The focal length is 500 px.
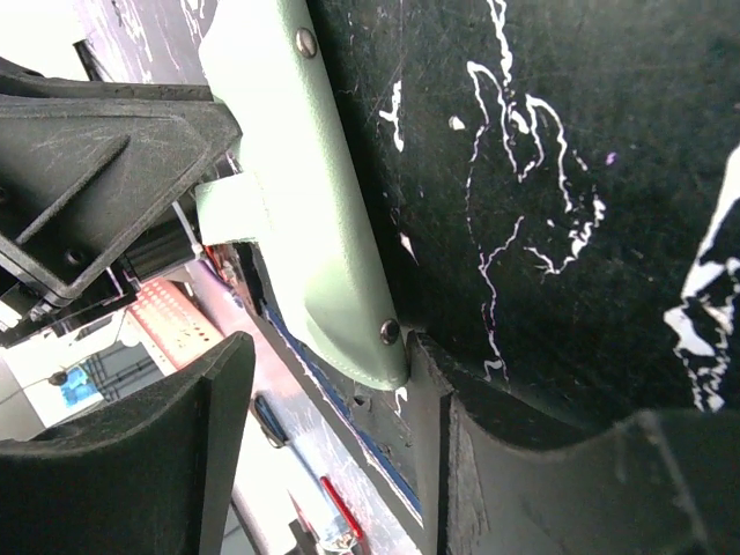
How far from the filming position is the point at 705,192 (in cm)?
6.2

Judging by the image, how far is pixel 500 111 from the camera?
84 millimetres

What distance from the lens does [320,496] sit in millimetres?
599

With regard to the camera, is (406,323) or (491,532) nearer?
(491,532)

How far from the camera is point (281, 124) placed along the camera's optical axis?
12.9 cm

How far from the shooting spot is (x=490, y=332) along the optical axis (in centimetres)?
11.8

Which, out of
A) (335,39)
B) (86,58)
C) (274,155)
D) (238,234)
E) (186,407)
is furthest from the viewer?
(86,58)

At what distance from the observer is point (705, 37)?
55mm

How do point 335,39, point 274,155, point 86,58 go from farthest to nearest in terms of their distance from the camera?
point 86,58
point 274,155
point 335,39

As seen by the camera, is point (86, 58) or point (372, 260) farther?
point (86, 58)

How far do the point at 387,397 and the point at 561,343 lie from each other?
0.119 meters

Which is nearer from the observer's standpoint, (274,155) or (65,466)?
(65,466)

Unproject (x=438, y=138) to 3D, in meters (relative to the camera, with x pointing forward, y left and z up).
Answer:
(0.101, -0.014, 0.028)

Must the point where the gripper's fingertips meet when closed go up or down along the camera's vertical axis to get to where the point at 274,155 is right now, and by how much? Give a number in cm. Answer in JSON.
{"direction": "up", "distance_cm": 5.4}

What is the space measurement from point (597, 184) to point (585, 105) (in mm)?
12

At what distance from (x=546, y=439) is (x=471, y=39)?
63mm

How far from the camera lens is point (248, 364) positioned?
0.131 metres

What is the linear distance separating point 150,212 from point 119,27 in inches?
9.00

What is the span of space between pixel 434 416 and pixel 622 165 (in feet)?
0.177

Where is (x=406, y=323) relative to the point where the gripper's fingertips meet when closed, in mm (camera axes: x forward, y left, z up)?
(6, -24, 5)

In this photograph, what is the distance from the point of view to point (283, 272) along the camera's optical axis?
0.168 m

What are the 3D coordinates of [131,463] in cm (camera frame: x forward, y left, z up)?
(6.1, 3.0, -2.3)

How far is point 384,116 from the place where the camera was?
11.3cm

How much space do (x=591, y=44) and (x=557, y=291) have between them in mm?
43

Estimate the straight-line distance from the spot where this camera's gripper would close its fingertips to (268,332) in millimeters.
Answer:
232

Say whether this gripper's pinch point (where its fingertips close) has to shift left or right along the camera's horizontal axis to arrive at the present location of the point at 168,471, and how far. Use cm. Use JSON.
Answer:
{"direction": "left", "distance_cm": 1.8}

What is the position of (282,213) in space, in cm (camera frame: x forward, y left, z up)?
(15.0, 2.6, 1.9)
